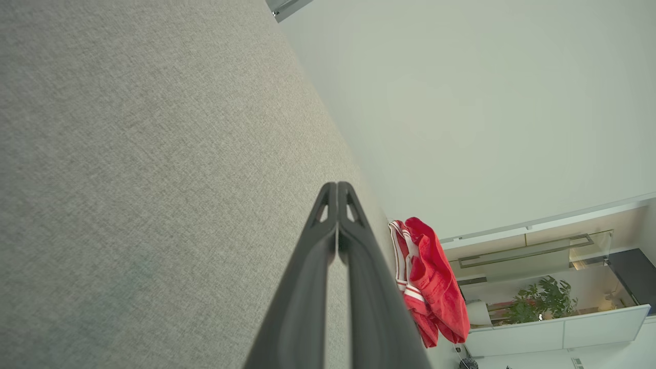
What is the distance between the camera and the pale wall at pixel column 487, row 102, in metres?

0.627m

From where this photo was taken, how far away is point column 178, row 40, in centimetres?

17.8cm

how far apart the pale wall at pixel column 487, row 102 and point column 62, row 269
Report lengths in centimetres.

77.7cm

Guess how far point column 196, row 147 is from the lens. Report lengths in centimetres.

16.8cm

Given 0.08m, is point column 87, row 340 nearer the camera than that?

No

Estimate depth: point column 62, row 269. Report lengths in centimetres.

10.4cm

